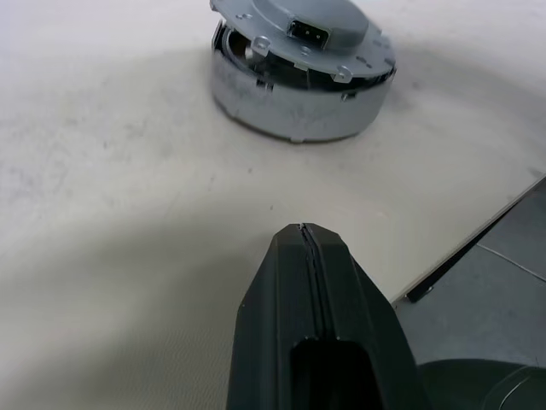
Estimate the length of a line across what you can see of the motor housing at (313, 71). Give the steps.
Actual size ≈ 8.3 cm
Opposite edges: (210, 71), (395, 71)
Size in the image = 395 - 210 = 185 px
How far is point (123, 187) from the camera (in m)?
0.126
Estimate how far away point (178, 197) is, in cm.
12.6
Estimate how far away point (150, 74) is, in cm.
17.0
